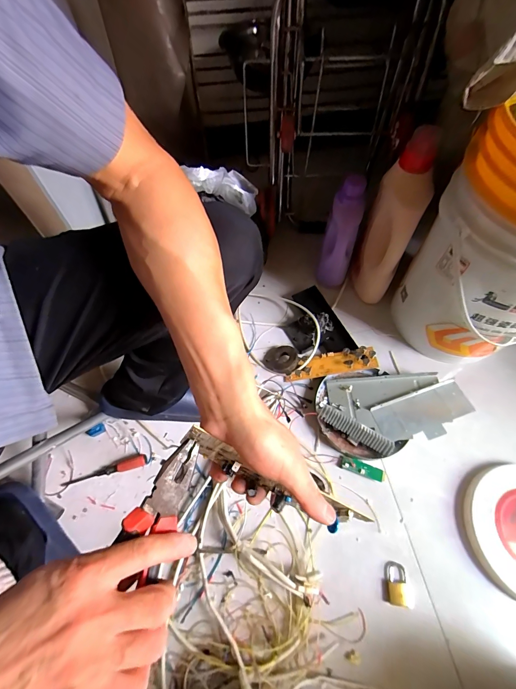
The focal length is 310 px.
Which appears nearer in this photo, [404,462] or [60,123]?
[60,123]

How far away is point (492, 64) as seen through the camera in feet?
1.252

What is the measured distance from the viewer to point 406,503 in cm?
60.5

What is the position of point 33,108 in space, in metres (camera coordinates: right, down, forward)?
(-0.133, -0.140, 0.178)

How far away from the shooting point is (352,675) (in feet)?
1.632

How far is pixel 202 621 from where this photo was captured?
530 millimetres

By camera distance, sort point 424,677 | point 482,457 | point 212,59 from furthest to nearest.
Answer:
point 212,59 > point 482,457 > point 424,677

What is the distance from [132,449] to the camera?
657 millimetres

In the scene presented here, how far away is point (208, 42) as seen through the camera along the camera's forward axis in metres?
0.764

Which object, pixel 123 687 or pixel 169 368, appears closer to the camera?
pixel 123 687

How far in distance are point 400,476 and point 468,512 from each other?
0.130 m

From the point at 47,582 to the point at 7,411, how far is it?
19.1 cm

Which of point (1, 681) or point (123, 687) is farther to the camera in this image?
point (123, 687)

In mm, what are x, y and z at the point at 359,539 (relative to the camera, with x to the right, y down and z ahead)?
(181, 350, 580)

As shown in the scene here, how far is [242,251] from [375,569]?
583 mm

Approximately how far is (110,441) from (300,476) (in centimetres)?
53.6

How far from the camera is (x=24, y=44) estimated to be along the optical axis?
0.531 feet

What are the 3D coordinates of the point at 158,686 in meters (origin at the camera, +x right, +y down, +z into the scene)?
(-0.155, 0.526, 0.498)

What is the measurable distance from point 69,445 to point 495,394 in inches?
36.13

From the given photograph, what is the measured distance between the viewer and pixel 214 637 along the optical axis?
51.8 cm

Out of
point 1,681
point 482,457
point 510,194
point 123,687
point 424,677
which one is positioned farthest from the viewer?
point 482,457

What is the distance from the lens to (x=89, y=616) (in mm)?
209

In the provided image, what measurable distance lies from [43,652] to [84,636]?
0.89 inches
